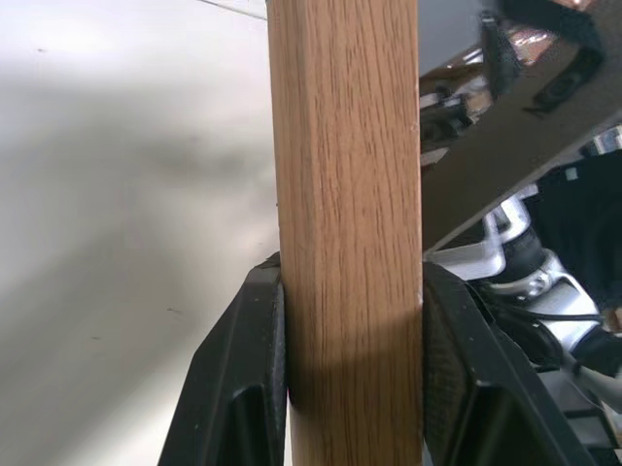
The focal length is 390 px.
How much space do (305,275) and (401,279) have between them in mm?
18

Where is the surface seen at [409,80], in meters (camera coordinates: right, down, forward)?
(0.019, -0.031, 0.074)

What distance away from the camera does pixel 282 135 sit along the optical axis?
81mm

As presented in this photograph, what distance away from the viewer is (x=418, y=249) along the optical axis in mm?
73

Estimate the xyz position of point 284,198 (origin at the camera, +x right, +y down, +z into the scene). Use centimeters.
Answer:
(-0.6, -0.8, 8.2)

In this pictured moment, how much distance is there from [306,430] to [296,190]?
1.88 inches

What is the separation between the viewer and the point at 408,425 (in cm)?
7.3

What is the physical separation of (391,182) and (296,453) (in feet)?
0.200

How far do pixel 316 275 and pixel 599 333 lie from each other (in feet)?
1.107

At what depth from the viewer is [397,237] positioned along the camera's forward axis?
0.073 meters

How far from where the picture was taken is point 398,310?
0.236 ft

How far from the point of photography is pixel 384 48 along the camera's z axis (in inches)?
2.91

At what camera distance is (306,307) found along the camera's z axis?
7.2 centimetres

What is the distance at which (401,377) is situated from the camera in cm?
7.3

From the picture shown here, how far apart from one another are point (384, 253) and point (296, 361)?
27mm

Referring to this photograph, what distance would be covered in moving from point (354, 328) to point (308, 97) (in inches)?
1.75

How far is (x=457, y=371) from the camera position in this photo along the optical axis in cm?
6.0

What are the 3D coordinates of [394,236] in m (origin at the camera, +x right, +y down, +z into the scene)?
(0.016, 0.000, 0.073)
